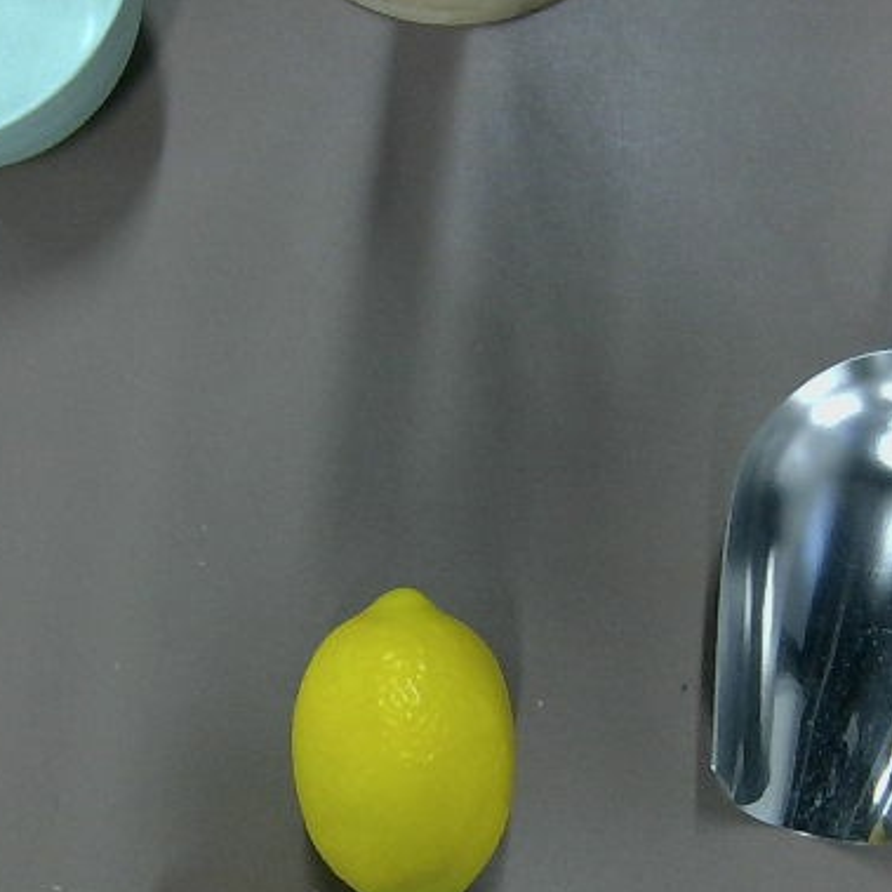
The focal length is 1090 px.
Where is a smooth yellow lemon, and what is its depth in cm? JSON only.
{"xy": [403, 730], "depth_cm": 28.9}
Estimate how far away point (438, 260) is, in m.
0.37
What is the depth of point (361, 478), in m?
0.37
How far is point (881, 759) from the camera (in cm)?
32.0
